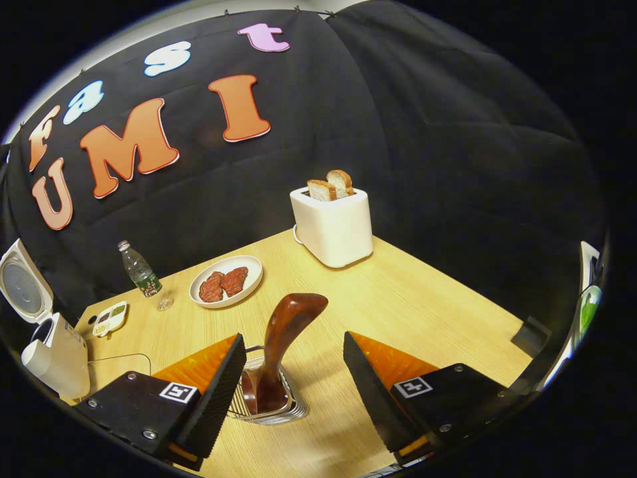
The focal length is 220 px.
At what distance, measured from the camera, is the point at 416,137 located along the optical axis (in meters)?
0.650

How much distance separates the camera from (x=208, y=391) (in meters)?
0.060

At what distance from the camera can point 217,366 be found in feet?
0.274

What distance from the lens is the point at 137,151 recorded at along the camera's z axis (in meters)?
0.443

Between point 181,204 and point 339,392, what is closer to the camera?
point 339,392

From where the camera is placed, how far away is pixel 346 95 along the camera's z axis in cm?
66.0

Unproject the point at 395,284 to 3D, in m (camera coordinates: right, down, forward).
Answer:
(0.142, 0.092, 0.363)

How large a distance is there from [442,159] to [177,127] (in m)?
0.904

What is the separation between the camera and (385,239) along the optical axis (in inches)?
38.41

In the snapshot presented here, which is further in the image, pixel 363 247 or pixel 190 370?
pixel 363 247

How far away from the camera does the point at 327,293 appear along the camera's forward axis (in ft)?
1.260

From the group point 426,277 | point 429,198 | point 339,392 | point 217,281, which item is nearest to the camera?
point 339,392

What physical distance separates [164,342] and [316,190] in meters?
0.495

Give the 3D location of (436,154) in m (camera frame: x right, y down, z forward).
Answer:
(0.434, -0.340, 0.620)

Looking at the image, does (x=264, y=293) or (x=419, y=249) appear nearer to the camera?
(x=264, y=293)

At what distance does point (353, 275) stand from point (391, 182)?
643 millimetres

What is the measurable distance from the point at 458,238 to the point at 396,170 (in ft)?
1.287

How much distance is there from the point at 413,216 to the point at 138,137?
108.4cm

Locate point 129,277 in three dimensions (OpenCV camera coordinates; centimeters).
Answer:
(-74.1, 17.3, 57.5)

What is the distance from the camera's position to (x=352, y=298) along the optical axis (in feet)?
1.171

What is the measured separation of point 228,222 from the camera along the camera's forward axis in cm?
68.5

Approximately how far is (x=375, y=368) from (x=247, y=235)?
2.326 feet

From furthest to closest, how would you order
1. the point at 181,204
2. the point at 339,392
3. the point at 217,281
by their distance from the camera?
1. the point at 181,204
2. the point at 217,281
3. the point at 339,392
